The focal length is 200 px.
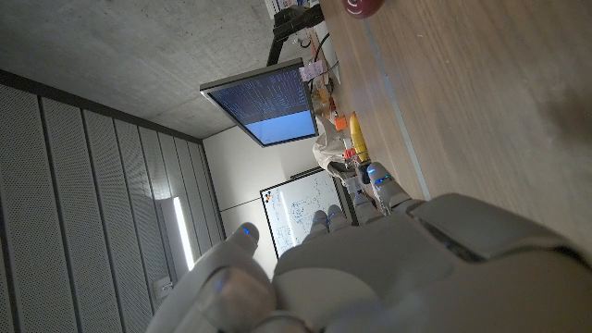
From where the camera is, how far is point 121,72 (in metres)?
1.28

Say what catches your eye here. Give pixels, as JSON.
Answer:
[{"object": "apple", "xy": [360, 7]}]

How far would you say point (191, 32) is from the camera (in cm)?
116.7

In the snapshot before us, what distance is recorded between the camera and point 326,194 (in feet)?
6.48

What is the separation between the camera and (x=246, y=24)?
48.16 inches

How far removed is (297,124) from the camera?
1.05 meters

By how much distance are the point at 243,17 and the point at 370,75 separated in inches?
45.33

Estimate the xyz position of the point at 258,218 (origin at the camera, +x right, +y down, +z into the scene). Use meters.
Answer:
(-0.438, 0.440, 2.337)

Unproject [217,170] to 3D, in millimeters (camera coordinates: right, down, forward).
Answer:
(-965, -69, 2500)

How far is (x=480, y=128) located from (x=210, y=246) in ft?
7.63

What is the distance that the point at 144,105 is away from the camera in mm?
1642

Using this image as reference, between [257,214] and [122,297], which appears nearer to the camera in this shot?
[122,297]

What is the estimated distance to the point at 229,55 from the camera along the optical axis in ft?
4.65

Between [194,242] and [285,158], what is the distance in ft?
3.97

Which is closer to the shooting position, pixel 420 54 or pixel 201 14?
pixel 420 54

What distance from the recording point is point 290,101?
84.4 cm

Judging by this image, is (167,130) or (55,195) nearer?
(55,195)

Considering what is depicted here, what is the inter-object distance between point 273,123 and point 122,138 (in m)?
1.35
